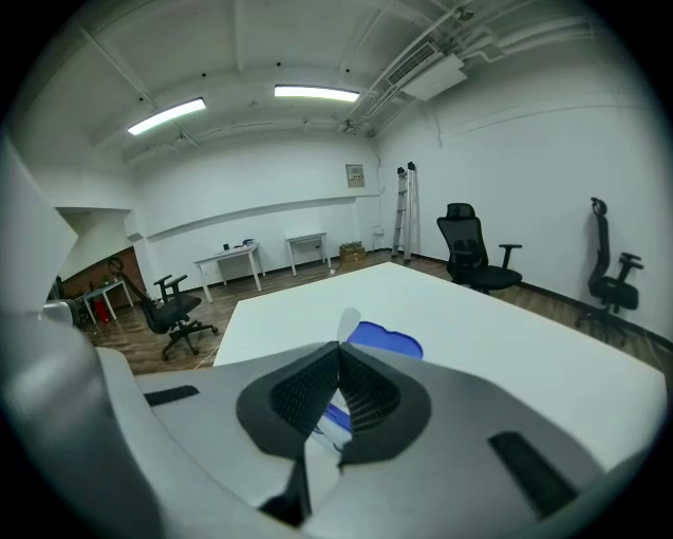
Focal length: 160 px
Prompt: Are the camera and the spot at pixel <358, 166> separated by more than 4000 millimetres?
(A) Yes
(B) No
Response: B

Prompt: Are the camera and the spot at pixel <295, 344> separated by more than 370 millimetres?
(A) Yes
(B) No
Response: B

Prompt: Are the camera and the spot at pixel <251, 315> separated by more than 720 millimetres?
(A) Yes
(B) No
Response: B

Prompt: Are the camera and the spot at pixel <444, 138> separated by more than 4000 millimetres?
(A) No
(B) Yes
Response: A

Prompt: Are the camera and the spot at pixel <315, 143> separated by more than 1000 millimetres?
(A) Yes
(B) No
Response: A

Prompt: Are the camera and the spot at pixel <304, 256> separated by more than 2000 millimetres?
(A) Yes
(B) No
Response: A

